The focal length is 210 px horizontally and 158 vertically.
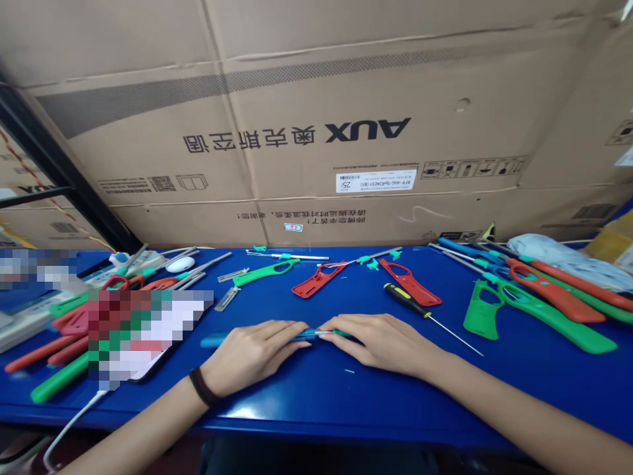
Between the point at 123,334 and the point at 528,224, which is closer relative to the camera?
the point at 123,334

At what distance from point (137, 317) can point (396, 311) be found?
1.502 feet

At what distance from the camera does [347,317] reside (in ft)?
0.865

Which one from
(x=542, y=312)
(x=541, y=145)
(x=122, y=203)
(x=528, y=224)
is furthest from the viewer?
(x=528, y=224)

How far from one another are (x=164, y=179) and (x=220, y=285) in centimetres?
30.9

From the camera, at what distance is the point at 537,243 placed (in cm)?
45.4

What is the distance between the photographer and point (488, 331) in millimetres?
305

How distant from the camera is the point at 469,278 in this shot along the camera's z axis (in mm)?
413

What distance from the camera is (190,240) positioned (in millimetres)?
546

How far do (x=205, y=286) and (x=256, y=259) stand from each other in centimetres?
13.2

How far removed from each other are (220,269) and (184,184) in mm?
249

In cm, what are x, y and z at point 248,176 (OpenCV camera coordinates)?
(-13.6, -16.0, 41.2)

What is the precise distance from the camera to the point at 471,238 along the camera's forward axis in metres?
0.526

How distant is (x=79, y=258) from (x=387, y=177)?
84.6 cm

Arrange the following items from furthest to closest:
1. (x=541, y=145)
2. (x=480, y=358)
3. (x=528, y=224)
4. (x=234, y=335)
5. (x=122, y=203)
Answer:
(x=528, y=224) > (x=122, y=203) > (x=541, y=145) > (x=480, y=358) > (x=234, y=335)

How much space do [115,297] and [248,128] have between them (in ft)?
1.457

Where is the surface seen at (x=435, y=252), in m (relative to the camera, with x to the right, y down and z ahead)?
(0.269, 0.045, 0.501)

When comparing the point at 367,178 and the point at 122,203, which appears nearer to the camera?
the point at 367,178

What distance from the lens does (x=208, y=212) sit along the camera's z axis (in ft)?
1.560

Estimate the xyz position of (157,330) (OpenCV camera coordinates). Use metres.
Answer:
(-0.315, 0.244, 0.399)

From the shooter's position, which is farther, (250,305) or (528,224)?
(528,224)

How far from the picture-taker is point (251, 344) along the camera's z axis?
226 mm

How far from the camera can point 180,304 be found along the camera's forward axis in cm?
44.5
